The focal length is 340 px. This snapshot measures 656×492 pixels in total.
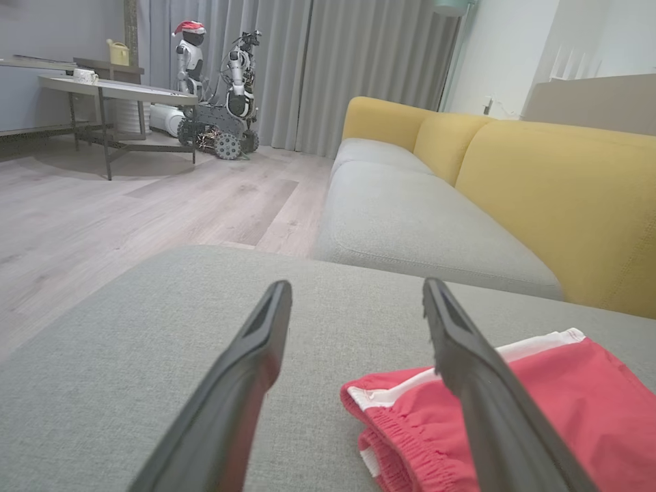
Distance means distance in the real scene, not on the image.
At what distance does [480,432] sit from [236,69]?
9.714 feet

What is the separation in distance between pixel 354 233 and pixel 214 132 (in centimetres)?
246.2

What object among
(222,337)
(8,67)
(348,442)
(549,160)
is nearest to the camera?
(348,442)

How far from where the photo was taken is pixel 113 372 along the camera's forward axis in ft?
0.918

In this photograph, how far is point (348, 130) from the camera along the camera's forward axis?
2.863 metres

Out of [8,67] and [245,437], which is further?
[8,67]

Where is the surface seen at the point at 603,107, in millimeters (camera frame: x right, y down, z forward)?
(1008, -512, 1146)

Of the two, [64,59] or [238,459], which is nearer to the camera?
[238,459]

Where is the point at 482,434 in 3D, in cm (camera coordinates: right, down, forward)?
(3.0, 3.6, 6.0)

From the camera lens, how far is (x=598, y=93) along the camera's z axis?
3.867 feet

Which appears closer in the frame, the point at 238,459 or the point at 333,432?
the point at 238,459

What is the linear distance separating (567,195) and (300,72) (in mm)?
3203

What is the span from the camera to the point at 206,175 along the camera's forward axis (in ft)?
7.284

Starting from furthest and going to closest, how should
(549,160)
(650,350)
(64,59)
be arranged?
(64,59) → (549,160) → (650,350)

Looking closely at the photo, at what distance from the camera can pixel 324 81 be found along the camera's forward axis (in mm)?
3449

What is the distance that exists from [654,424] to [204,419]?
0.342 m

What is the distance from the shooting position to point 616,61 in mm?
1426

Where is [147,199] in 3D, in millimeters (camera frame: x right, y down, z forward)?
(-855, -218, 1660)

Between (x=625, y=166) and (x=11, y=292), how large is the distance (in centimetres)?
152.0

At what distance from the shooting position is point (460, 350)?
7.2 centimetres

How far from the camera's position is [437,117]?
2302mm

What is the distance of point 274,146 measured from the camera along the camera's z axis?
12.137 feet

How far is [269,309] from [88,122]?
2877mm
